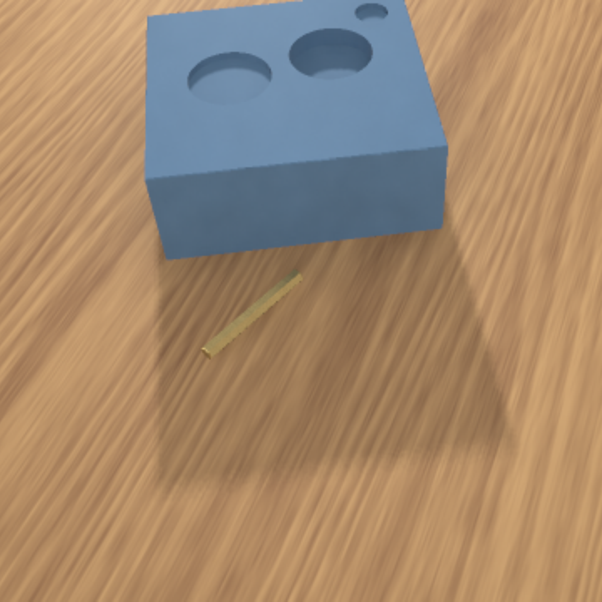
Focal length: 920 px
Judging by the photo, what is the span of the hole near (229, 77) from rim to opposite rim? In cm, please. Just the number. 4
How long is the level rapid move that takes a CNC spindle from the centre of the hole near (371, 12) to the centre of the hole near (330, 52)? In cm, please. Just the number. 4
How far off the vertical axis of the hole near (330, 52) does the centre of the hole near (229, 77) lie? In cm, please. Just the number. 5
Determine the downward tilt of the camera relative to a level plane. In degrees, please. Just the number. 51
